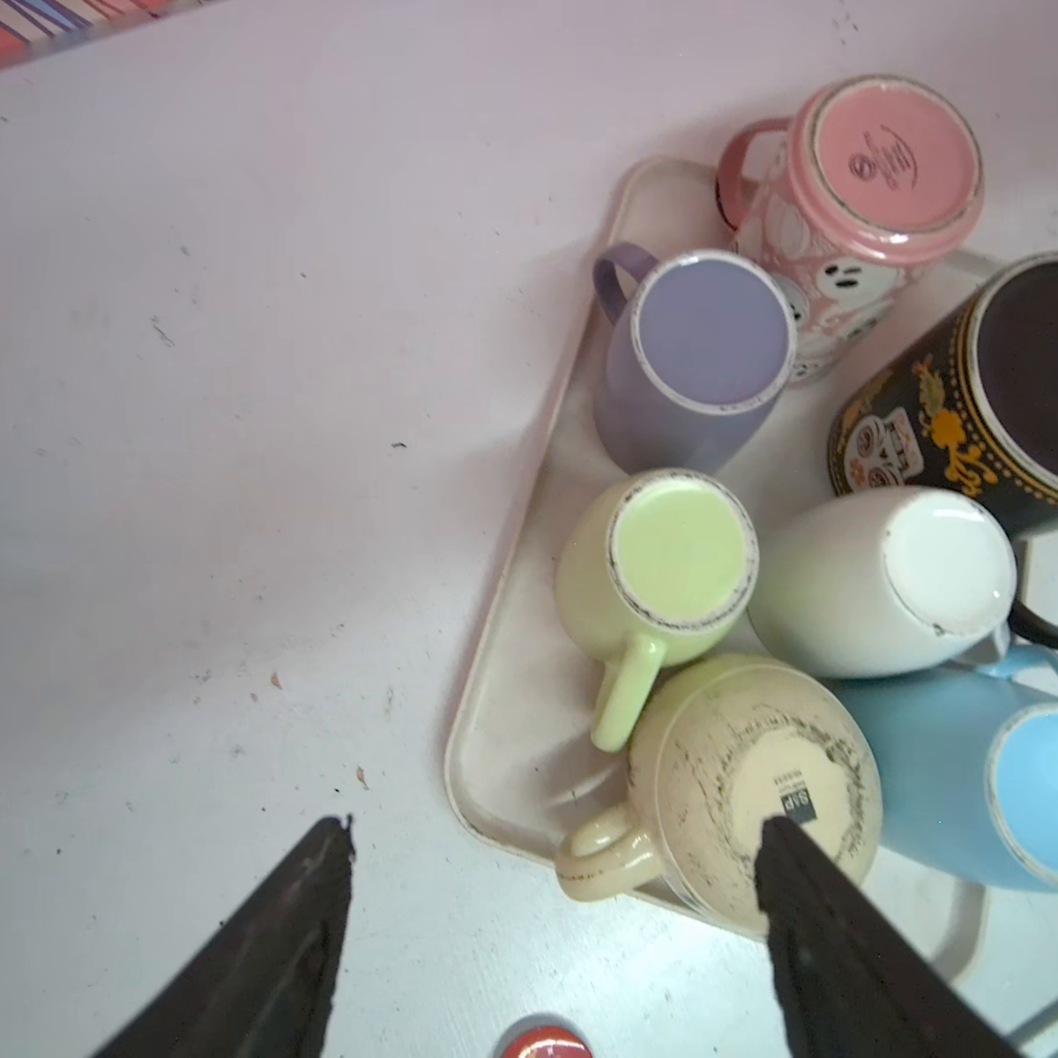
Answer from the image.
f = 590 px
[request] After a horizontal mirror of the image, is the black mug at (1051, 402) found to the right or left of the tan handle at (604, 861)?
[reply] Left.
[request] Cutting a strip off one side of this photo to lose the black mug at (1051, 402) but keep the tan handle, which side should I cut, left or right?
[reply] Right.
